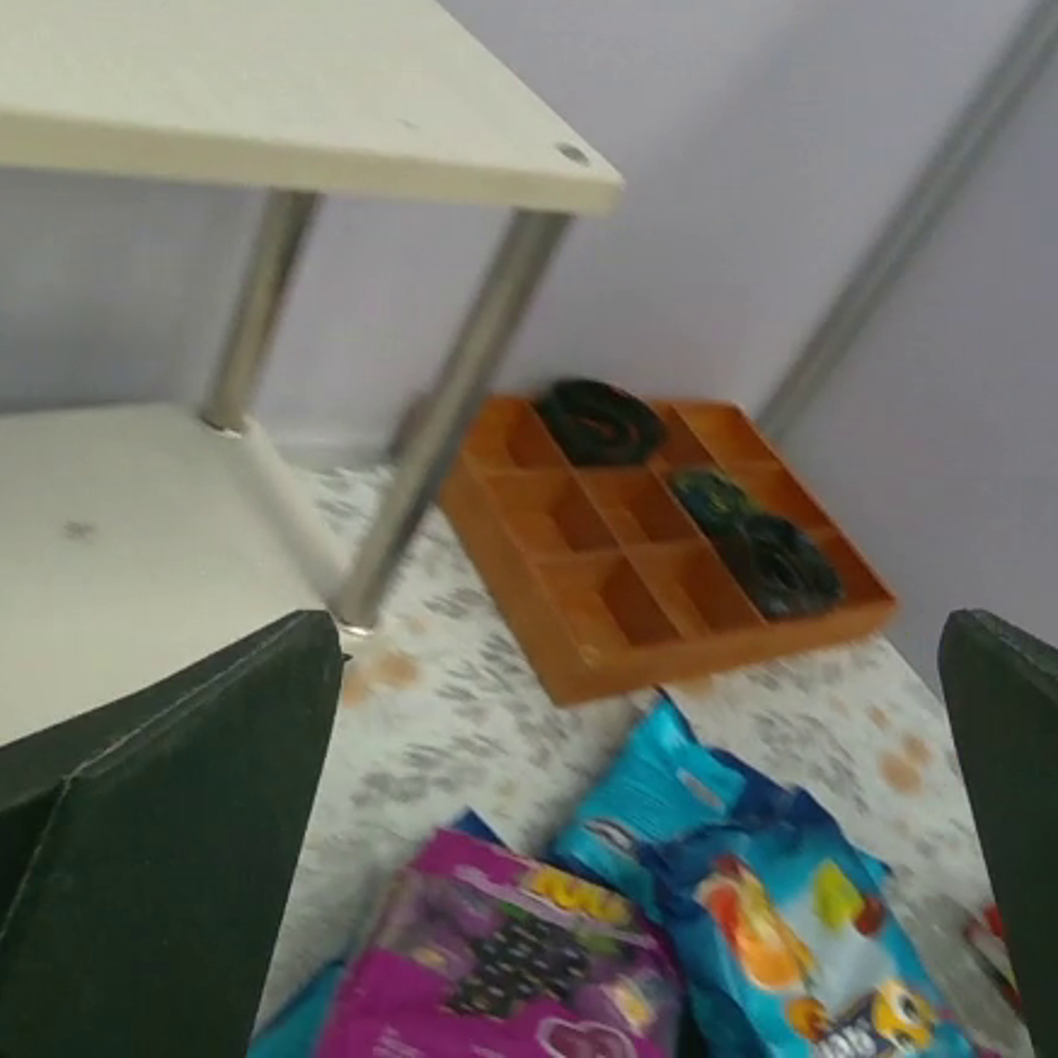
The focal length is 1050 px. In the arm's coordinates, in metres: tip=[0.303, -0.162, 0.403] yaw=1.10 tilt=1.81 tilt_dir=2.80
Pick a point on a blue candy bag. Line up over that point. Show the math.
Blue candy bag: at (792, 943)
Going straight down, the gripper lands: below the picture
Offset right in the picture ≈ 0.227 m
Offset up in the picture ≈ 0.181 m
Picture right, in the arm's axes = (cos(yaw), sin(yaw)) = (cos(1.10), sin(1.10)) = (0.454, 0.891)
Picture up, in the arm's axes = (-sin(yaw), cos(yaw)) = (-0.891, 0.454)
Move = offset right × picture right + offset up × picture up = 0.227 × (0.454, 0.891) + 0.181 × (-0.891, 0.454) = (-0.058, 0.284) m
Goal = tip + move = (0.303, -0.162) + (-0.058, 0.284) = (0.245, 0.122) m
Distance to move = √((-0.058)² + 0.284²) = 0.290 m
Lined up to begin with (within 0.02 m)? 0.290 ≥ 0.02, so no
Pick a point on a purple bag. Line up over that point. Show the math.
Purple bag: at (514, 967)
Going straight down, the gripper lands: below the picture
Offset right in the picture ≈ 0.086 m
Offset up in the picture ≈ 0.127 m
Picture right, in the arm's axes = (cos(yaw), sin(yaw)) = (cos(1.10), sin(1.10)) = (0.454, 0.891)
Picture up, in the arm's axes = (-sin(yaw), cos(yaw)) = (-0.891, 0.454)
Move = offset right × picture right + offset up × picture up = 0.086 × (0.454, 0.891) + 0.127 × (-0.891, 0.454) = (-0.074, 0.134) m
Goal = tip + move = (0.303, -0.162) + (-0.074, 0.134) = (0.229, -0.028) m
Distance to move = √((-0.074)² + 0.134²) = 0.153 m
Lined up to begin with (within 0.02 m)? 0.153 ≥ 0.02, so no
